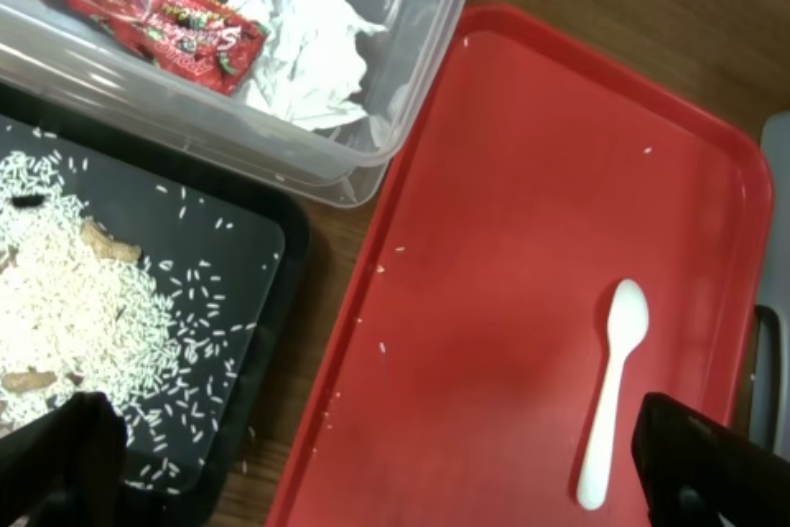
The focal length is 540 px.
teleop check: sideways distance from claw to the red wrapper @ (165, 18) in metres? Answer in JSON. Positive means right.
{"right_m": -0.121}

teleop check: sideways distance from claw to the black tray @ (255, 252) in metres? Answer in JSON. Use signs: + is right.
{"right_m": -0.074}

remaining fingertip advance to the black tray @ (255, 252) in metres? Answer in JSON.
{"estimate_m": 0.210}

